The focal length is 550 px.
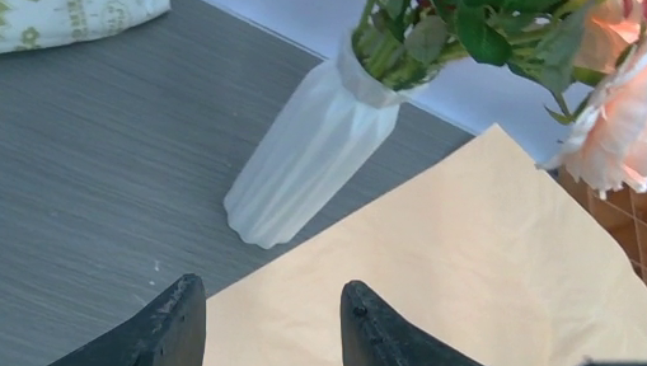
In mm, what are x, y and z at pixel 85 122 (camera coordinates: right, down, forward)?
(-234, -59, 528)

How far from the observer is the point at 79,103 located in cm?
53.5

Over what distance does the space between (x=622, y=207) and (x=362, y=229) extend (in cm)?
45.1

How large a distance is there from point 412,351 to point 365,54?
314mm

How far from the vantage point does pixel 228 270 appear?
51.9cm

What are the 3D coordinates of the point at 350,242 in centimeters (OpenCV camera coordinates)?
(2.8, 6.6, 60.7)

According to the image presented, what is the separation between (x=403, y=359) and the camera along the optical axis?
0.09 meters

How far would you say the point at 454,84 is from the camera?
2.603ft

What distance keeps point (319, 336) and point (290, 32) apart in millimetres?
411

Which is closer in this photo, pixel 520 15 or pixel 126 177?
pixel 520 15

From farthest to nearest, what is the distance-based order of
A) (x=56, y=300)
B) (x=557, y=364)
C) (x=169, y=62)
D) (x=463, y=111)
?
(x=463, y=111) > (x=557, y=364) > (x=169, y=62) > (x=56, y=300)

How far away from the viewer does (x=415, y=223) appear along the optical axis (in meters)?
0.67

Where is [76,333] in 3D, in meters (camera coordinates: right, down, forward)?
(-0.200, 0.122, 0.423)

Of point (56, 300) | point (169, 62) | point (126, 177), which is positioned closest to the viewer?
point (56, 300)

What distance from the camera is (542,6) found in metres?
0.24

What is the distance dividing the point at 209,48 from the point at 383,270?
33.0cm

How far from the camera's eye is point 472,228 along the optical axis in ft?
2.33

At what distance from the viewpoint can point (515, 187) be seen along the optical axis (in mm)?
755

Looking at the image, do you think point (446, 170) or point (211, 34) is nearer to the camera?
point (211, 34)

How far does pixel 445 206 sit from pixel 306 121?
0.34m

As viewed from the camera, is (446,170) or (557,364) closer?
(557,364)

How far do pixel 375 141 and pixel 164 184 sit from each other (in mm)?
226

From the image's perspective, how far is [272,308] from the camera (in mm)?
519
